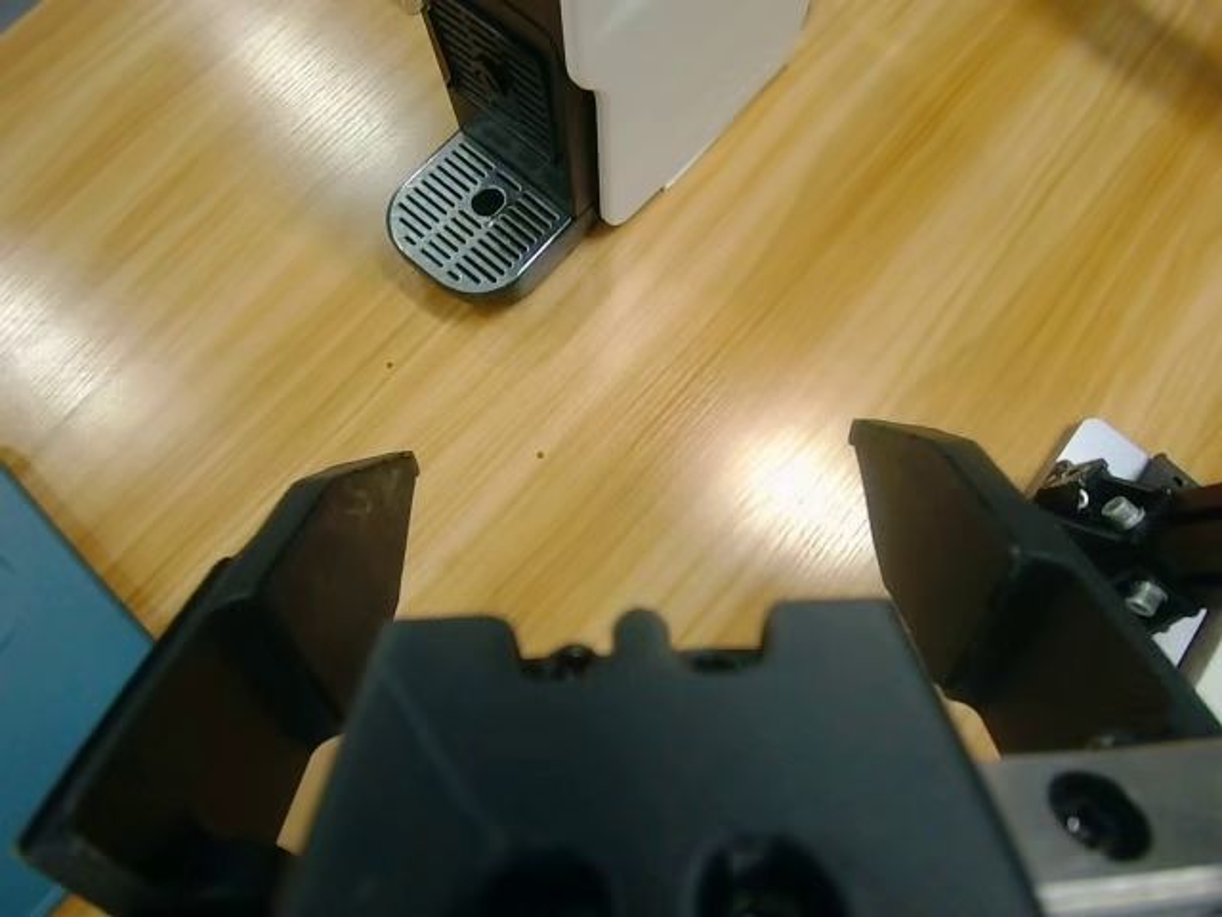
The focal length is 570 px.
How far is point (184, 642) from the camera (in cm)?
6.6
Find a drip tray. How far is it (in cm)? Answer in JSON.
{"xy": [472, 224], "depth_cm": 30.5}
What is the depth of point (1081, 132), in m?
0.361
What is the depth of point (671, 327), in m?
0.326
